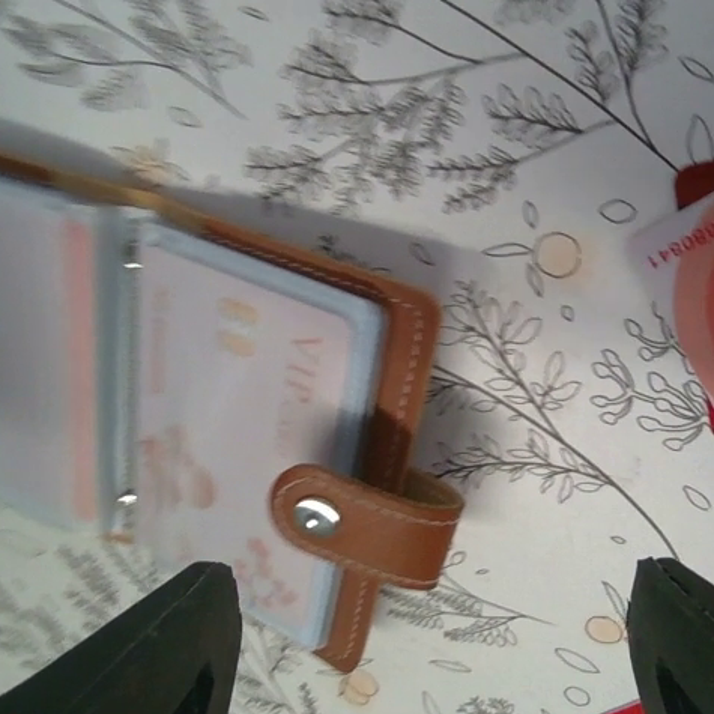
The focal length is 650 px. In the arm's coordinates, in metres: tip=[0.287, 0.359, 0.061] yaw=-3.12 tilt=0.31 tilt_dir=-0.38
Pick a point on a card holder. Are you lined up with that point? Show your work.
Card holder: pixel (361, 511)
Spot straight below the gripper: (511, 446)
Error right in the image ≈ -0.023 m
Error up in the image ≈ -0.005 m
Image right, in the arm's axes = (cos(yaw), sin(yaw)) = (cos(-3.12), sin(-3.12)) = (-1.000, -0.022)
Image up, in the arm's axes = (-sin(yaw), cos(yaw)) = (0.022, -1.000)
Move = error right * image right + error up * image up = -0.023 * (-1.000, -0.022) + (-0.005) * (0.022, -1.000) = (0.023, 0.006) m
New position = tip + move = (0.287, 0.359) + (0.023, 0.006) = (0.310, 0.365) m
Distance to move = sqrt(0.023^2 + 0.006^2) = 0.024 m
Lined up (within 0.02 m)? 0.024 >= 0.02, so no
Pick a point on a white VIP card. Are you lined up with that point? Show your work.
White VIP card: pixel (259, 341)
Spot straight below the gripper: (511, 446)
Error right in the image ≈ -0.050 m
Error up in the image ≈ 0.025 m
Image right, in the arm's axes = (cos(yaw), sin(yaw)) = (cos(-3.12), sin(-3.12)) = (-1.000, -0.022)
Image up, in the arm's axes = (-sin(yaw), cos(yaw)) = (0.022, -1.000)
Move = error right * image right + error up * image up = -0.050 * (-1.000, -0.022) + 0.025 * (0.022, -1.000) = (0.051, -0.024) m
New position = tip + move = (0.287, 0.359) + (0.051, -0.024) = (0.338, 0.335) m
Distance to move = sqrt(0.051^2 + (-0.024)^2) = 0.056 m
Lined up (within 0.02 m)? 0.056 >= 0.02, so no
